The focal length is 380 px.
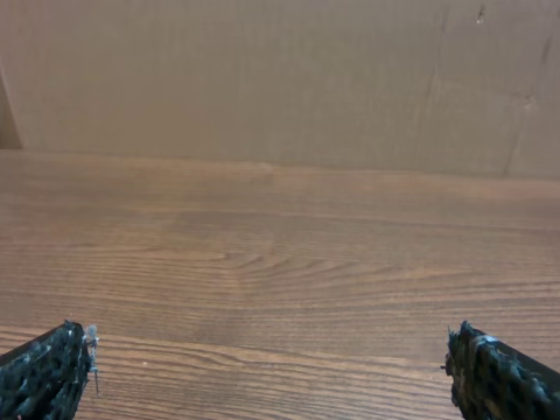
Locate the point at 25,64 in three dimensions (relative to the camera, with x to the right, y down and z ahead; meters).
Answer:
(-0.403, -0.229, 0.589)

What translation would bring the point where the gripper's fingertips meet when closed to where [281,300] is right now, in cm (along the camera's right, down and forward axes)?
(0.4, 4.9, 25.4)

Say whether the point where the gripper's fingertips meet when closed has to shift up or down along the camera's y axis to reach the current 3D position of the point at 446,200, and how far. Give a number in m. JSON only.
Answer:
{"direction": "up", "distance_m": 0.048}

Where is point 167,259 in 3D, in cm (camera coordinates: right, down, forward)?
(-11.9, 5.2, 39.9)

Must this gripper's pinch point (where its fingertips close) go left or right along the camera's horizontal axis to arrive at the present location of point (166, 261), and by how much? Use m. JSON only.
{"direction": "left", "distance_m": 0.117}

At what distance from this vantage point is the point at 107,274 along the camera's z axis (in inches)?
14.73

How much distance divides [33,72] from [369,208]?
1.844ft

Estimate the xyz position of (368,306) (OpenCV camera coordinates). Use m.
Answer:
(0.080, 0.088, 0.345)

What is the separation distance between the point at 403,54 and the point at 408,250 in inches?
11.45

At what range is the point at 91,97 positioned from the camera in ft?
1.98

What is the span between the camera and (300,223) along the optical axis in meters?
0.47

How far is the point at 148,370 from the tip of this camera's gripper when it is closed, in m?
0.23

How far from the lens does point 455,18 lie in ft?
1.67

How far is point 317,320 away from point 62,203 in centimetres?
37.7

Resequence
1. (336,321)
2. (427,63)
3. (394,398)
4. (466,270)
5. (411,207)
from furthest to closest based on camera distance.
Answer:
(427,63) → (411,207) → (466,270) → (336,321) → (394,398)

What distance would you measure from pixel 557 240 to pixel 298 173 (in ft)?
1.13

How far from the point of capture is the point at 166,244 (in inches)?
16.61

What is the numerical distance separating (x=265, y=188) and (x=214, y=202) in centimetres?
8.0

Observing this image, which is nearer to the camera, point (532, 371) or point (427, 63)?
point (532, 371)

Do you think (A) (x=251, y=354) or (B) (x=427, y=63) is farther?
(B) (x=427, y=63)

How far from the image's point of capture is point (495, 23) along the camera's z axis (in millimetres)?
510

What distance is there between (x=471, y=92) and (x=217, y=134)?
1.278 feet

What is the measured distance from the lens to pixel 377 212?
492 millimetres

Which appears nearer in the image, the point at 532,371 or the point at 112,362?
the point at 532,371

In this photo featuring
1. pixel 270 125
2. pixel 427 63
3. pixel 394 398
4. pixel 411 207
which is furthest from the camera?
pixel 270 125

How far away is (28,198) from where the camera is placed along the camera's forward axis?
50.8cm

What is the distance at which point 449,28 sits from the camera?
516mm
